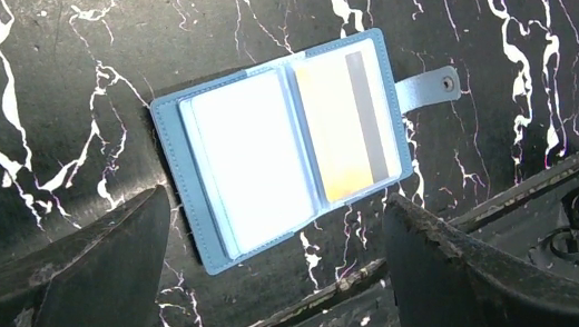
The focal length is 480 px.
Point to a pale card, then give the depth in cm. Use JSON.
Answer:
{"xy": [246, 158], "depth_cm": 27.3}

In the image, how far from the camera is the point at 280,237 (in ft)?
0.955

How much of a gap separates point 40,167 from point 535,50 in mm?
366

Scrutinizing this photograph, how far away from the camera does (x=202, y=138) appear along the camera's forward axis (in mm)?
258

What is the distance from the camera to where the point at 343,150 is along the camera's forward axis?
0.302 m

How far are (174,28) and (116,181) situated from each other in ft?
0.288

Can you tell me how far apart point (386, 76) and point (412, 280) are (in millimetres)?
218

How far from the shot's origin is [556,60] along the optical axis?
1.308 ft

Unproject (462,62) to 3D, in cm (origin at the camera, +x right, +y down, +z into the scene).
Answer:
(12.7, -7.4, 35.2)

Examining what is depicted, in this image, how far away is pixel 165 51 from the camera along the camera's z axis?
0.839ft

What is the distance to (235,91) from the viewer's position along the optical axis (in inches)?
10.36

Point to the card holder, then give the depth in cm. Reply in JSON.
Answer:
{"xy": [294, 147], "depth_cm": 28.6}

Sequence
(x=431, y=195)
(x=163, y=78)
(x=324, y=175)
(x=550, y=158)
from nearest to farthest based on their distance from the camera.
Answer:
(x=163, y=78) → (x=324, y=175) → (x=431, y=195) → (x=550, y=158)

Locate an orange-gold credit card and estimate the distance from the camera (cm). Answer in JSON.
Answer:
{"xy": [341, 132], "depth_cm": 30.0}

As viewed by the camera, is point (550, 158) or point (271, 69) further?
point (550, 158)

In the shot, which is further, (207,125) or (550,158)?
(550,158)

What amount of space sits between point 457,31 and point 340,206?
0.504 ft

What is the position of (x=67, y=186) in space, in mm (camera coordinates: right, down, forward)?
(-114, 12, 244)

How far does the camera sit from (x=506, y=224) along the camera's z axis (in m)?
0.400

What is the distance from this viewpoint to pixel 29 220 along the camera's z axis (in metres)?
0.238
